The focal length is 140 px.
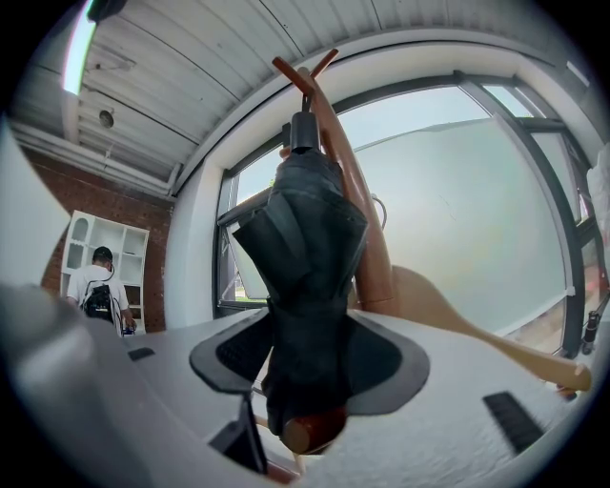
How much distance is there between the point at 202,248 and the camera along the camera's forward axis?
3.778 feet

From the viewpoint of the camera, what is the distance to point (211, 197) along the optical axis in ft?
4.344

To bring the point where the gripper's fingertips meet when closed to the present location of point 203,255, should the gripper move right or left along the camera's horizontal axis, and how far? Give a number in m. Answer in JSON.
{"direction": "left", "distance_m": 0.935}

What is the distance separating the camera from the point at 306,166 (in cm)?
10.5

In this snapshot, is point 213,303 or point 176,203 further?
point 176,203

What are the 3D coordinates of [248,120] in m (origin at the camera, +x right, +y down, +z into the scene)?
(-0.531, -1.087, 1.030)

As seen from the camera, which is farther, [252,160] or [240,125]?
[252,160]

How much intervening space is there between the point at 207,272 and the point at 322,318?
4.624 feet

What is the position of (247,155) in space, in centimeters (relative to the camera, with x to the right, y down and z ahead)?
(-67.2, -95.4, 142.4)

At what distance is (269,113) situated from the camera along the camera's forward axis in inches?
39.58

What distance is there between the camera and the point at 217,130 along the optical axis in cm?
112.5

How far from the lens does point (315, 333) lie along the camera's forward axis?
8.8 centimetres

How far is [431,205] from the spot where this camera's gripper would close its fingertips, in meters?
0.825

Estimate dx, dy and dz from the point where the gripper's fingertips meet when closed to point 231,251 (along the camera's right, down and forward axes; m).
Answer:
(-0.758, 0.059, 1.247)

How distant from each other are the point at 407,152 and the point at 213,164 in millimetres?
1878

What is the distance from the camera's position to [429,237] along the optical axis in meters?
0.570

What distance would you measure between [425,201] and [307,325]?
83.0cm

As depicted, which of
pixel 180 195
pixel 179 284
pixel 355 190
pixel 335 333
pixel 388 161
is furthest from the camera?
pixel 180 195

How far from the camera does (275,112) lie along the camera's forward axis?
3.304 ft

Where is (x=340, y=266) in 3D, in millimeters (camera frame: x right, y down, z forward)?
(22, 17, 90)

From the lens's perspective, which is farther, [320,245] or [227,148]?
[227,148]

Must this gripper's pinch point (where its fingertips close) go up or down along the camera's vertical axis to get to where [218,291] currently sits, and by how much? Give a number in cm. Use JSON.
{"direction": "down", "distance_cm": 40.4}

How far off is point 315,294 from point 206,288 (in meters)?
1.400

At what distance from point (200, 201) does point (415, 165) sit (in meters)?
1.763

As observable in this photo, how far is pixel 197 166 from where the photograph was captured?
4.845 feet

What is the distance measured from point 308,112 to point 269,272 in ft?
0.548

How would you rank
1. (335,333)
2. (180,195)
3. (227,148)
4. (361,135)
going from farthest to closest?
(180,195) → (227,148) → (361,135) → (335,333)
